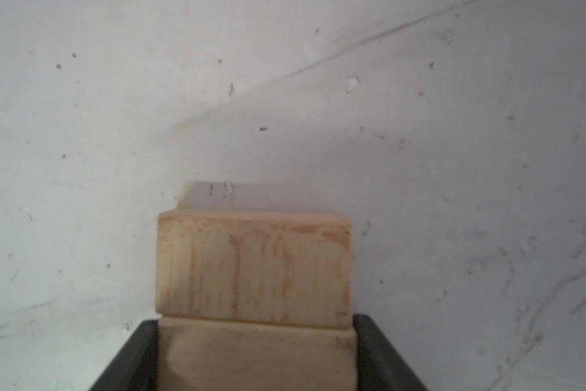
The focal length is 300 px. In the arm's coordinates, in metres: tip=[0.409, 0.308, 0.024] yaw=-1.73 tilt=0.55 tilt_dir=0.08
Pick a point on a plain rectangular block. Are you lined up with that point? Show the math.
Plain rectangular block: at (256, 369)
Going straight down, the gripper lands at: (254, 336)
Gap right in the picture ≈ 0.002 m
Gap up in the picture ≈ -0.003 m
Picture right, in the arm's axes = (cos(yaw), sin(yaw)) = (cos(-1.73), sin(-1.73)) = (-0.159, -0.987)
Picture up, in the arm's axes = (-sin(yaw), cos(yaw)) = (0.987, -0.159)
Move = gap right × picture right + gap up × picture up = 0.002 × (-0.159, -0.987) + (-0.003) × (0.987, -0.159) = (-0.003, -0.001) m
New position = tip + move = (0.409, 0.308) + (-0.003, -0.001) = (0.406, 0.307) m
Distance to move = √((-0.003)² + (-0.001)²) = 0.003 m
Lined up (within 0.02 m)? 0.003 < 0.02, so yes
